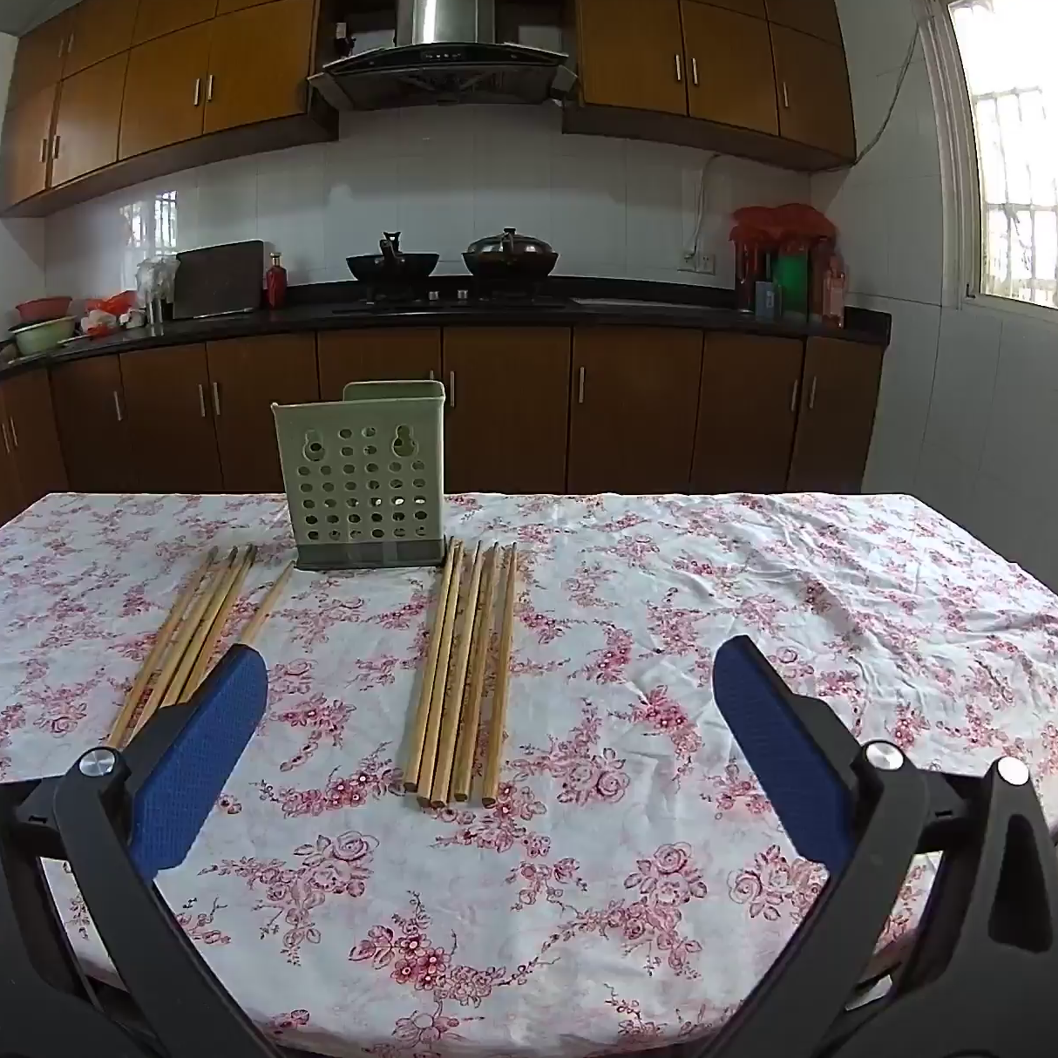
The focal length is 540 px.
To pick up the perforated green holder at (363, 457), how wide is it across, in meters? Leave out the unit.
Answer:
0.127
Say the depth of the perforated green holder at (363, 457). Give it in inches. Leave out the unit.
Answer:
16.0
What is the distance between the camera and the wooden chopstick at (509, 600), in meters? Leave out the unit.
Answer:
0.395
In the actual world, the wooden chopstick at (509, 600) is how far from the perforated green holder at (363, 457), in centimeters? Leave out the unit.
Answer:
15.4
